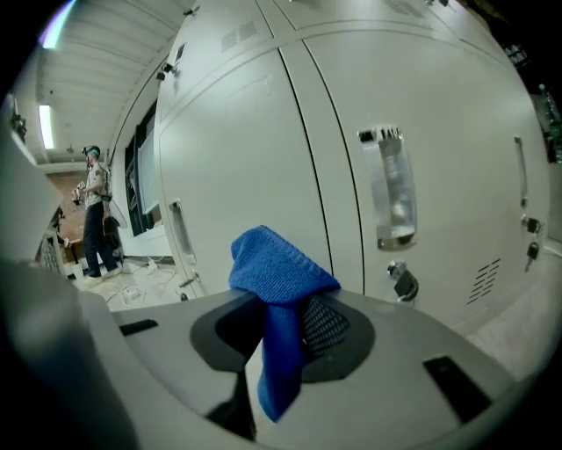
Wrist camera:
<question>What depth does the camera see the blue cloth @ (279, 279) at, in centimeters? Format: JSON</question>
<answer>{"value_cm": 8.0}</answer>
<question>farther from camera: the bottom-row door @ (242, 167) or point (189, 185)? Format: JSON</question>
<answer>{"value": "point (189, 185)"}</answer>
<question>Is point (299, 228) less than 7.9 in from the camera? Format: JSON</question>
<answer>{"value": true}</answer>
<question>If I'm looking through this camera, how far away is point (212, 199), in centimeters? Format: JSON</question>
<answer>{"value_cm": 15.9}</answer>
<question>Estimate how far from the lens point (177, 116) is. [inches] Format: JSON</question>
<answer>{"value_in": 6.2}</answer>
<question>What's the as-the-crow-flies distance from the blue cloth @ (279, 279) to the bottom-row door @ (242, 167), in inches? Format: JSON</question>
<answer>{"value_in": 4.7}</answer>
